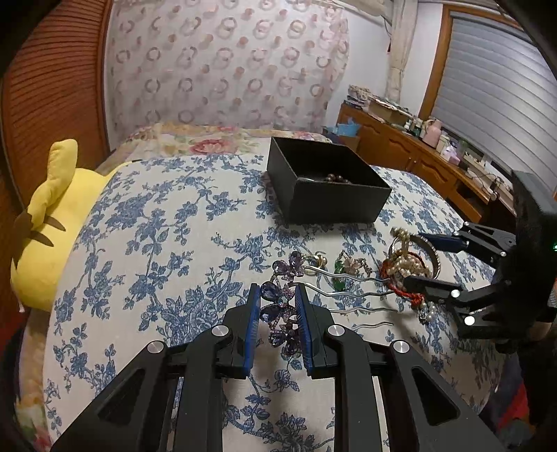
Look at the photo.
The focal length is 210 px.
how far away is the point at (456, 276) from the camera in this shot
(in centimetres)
22.4
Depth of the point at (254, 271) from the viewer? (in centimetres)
18.7
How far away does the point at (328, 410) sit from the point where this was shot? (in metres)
0.109
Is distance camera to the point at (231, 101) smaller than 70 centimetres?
No
